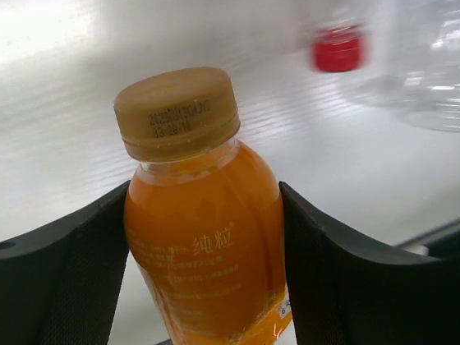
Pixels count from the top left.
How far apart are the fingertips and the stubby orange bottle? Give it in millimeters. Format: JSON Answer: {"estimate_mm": 45}
